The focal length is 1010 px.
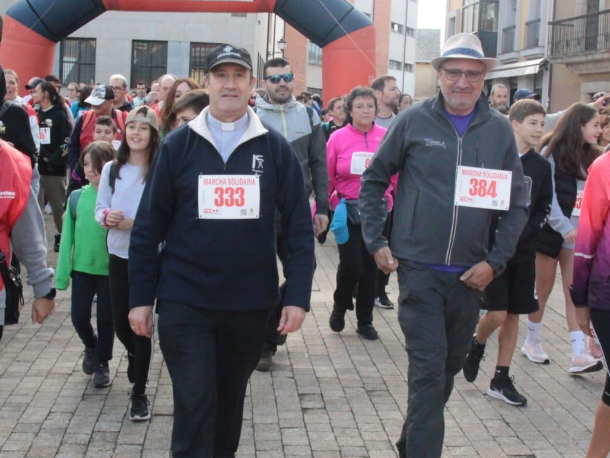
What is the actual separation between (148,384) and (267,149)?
2.92 m

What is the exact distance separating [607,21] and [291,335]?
26058 millimetres

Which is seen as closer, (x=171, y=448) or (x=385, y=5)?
(x=171, y=448)

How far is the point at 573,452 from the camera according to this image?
541cm

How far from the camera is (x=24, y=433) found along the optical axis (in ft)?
17.9

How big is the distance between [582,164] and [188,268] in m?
3.77

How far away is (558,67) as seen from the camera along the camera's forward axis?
35302 millimetres

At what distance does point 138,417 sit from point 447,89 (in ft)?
8.47

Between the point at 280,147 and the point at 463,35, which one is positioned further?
the point at 463,35

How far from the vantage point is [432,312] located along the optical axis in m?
4.55

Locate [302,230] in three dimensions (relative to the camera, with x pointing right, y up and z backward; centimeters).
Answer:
(-1, -1, -427)

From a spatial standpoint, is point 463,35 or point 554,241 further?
point 554,241

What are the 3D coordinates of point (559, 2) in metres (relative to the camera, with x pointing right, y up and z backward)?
(9.01, 8.02, -35.95)

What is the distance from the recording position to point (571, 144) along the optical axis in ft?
22.5

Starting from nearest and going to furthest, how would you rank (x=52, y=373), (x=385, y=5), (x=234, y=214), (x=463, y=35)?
(x=234, y=214)
(x=463, y=35)
(x=52, y=373)
(x=385, y=5)

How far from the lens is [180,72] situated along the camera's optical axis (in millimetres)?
36966

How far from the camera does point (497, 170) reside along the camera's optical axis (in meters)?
4.66

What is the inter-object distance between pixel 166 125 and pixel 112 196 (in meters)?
0.57

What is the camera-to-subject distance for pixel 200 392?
3.94 meters

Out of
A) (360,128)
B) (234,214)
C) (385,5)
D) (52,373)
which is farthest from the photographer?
(385,5)

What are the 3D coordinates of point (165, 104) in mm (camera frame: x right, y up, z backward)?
(-867, 769, -6266)

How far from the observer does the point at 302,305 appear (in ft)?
13.9

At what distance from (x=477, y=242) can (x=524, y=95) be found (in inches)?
208
